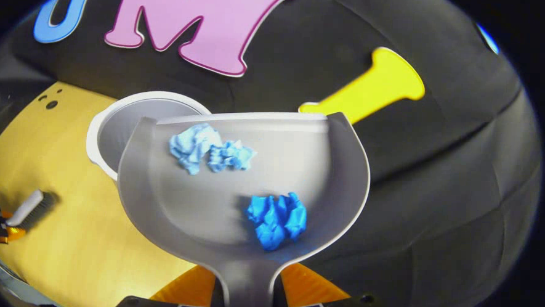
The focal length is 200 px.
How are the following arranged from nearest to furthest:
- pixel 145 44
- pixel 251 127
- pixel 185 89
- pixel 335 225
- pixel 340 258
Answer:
1. pixel 335 225
2. pixel 251 127
3. pixel 145 44
4. pixel 185 89
5. pixel 340 258

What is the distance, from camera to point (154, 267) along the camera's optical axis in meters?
0.315

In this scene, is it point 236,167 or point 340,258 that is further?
point 340,258

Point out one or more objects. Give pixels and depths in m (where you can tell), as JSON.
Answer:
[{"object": "dustpan", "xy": [220, 222], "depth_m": 0.150}, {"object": "light blue paper ball", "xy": [207, 148], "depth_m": 0.173}, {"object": "deep blue paper ball", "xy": [276, 221]}]

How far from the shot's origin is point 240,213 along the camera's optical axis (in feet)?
0.512

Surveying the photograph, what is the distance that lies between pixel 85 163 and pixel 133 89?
279 millimetres

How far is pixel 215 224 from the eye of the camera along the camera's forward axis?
148 mm

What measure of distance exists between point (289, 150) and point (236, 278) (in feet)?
0.429

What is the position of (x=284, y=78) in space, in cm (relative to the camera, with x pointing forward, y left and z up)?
(37.5, -2.8, 17.3)

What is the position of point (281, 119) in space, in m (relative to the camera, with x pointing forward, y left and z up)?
(0.191, -0.009, 0.037)

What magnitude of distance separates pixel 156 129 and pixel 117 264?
0.392 metres

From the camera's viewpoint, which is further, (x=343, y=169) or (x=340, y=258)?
(x=340, y=258)

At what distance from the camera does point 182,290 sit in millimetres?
72

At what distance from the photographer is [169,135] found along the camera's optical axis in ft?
0.579

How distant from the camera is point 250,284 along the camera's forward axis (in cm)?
8.8

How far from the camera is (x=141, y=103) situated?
0.312 meters

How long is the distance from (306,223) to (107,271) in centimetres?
46.1

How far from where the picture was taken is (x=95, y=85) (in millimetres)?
422
